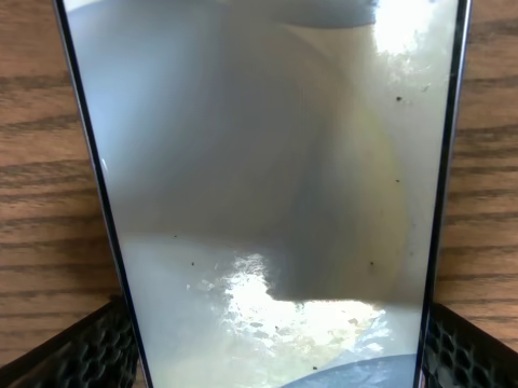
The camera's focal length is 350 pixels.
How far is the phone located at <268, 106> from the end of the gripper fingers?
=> 5.7 centimetres.
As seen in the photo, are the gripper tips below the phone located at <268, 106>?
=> Yes.
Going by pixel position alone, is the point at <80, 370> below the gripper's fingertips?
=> Yes.
